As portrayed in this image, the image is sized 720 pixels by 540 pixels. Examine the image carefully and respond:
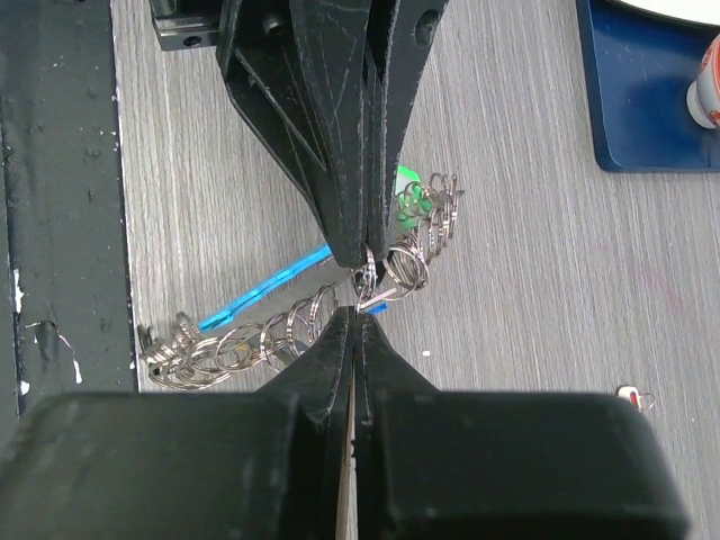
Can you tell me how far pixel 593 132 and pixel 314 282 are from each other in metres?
0.268

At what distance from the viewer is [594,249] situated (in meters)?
0.361

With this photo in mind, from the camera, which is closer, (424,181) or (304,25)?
(304,25)

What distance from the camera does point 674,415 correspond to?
1.215 feet

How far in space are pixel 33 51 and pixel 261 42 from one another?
0.219 m

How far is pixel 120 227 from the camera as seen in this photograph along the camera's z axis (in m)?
0.268

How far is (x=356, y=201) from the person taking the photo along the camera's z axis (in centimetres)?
13.9

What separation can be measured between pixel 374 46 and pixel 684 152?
0.398 metres

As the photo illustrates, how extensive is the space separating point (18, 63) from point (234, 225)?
6.12 inches

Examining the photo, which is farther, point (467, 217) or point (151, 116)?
point (467, 217)

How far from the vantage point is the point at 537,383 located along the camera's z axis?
0.338 metres

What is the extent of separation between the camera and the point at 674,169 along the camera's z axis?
380 millimetres

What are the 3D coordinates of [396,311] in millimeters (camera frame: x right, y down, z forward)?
(25, 29, 311)

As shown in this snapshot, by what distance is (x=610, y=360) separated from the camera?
35.7 cm

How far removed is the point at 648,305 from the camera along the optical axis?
372 millimetres

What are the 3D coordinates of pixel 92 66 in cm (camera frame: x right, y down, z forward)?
(-16.7, -12.6, 27.0)

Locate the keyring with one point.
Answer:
(282, 329)
